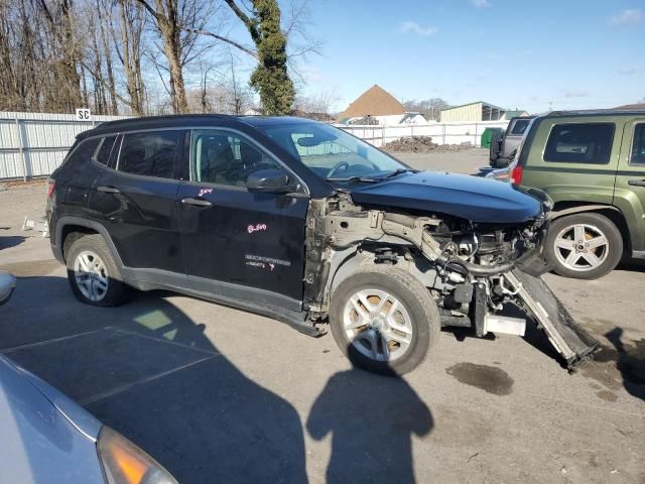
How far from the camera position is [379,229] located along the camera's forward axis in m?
3.59

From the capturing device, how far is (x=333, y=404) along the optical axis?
3342 millimetres

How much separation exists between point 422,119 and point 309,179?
2738 inches

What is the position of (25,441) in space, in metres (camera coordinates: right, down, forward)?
(-0.97, 0.65, 1.59)

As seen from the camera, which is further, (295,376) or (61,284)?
(61,284)

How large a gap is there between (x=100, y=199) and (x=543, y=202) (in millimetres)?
4141

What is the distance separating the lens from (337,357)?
4.01 metres

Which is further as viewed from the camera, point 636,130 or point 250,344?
point 636,130

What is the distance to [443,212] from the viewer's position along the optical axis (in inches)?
132

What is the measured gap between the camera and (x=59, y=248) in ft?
17.5

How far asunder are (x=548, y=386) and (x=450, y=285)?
1.01 meters

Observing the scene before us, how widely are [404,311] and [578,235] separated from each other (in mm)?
3611

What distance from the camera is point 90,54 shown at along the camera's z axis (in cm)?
3134

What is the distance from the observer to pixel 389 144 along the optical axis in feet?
112

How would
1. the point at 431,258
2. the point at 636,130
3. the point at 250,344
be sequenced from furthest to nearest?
1. the point at 636,130
2. the point at 250,344
3. the point at 431,258

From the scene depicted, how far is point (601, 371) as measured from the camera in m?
3.79

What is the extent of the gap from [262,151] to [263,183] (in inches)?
18.9

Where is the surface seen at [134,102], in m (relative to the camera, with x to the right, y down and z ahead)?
(-11.02, -8.19, 28.61)

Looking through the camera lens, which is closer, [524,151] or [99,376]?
[99,376]

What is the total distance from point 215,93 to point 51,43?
9738 mm

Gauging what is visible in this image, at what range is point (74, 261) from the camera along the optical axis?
17.1 feet

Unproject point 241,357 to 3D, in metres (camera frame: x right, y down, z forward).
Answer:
(-0.67, 0.95, 4.02)

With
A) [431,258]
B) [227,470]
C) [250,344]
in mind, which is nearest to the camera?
[227,470]
